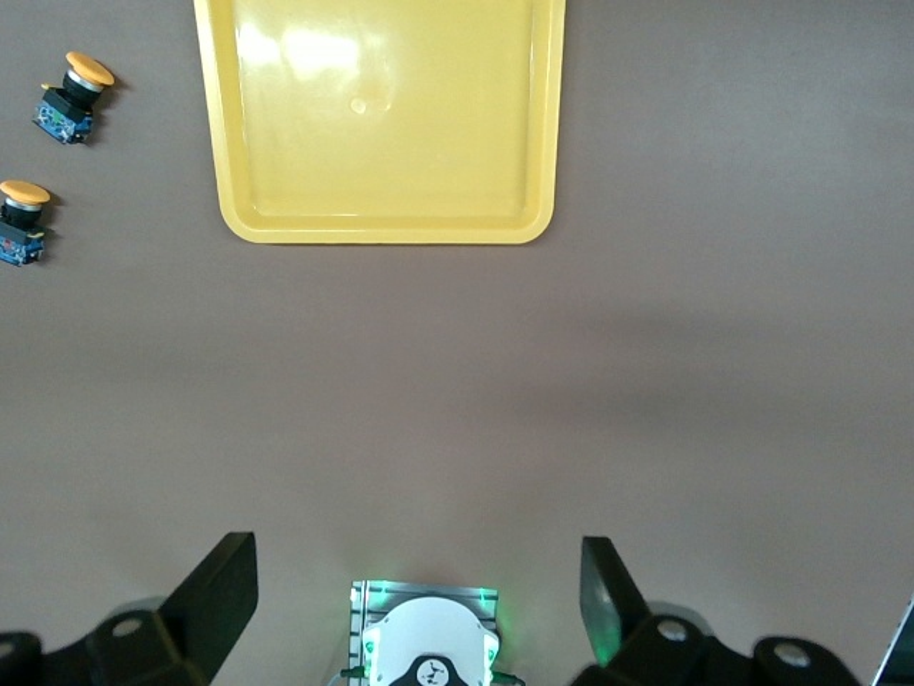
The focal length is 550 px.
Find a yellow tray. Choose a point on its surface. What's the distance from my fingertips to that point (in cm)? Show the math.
Where the fingertips would meet: at (424, 546), depth ≈ 16.4 cm
Yellow tray: at (379, 116), depth ≈ 54.9 cm
Forward = object depth - fingertip depth = 54.9 - 16.4 = 38.5 cm
Right of the fingertips ≈ -7.0 cm
Down from the fingertips ≈ -28.8 cm
Distance = sqrt(forward^2 + right^2 + down^2) = sqrt(38.5^2 + (-7.0)^2 + (-28.8)^2) = 48.6 cm
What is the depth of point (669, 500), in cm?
69.7
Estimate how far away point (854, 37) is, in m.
0.532
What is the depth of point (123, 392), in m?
0.640
